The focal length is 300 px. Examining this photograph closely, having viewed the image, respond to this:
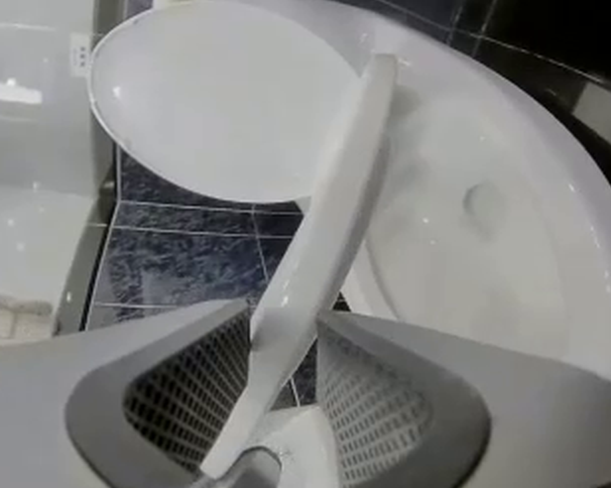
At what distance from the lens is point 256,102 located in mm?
428

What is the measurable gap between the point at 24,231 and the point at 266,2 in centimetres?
76.7

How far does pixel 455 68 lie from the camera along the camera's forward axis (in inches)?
10.91

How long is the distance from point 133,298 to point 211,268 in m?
0.198

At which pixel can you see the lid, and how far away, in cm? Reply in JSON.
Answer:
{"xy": [219, 110], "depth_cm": 43.5}

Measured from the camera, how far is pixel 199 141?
1.547 ft

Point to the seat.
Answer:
(332,219)

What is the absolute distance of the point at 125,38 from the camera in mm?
330

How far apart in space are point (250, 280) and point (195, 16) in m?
0.598

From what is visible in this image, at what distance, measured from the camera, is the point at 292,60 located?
37.9 centimetres

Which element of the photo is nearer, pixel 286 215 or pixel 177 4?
pixel 177 4

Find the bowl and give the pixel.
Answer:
(496, 219)

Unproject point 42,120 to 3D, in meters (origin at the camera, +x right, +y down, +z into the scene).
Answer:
(-0.640, -0.258, 0.527)

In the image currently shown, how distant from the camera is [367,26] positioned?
40.2 cm

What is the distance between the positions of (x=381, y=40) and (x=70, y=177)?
83.0cm

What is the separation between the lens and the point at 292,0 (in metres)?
0.371

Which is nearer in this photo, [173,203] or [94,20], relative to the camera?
[94,20]

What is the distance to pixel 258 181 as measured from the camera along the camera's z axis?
53.1cm

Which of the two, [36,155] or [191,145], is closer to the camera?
[191,145]

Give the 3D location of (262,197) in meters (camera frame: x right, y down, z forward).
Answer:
(-0.080, -0.085, 0.554)
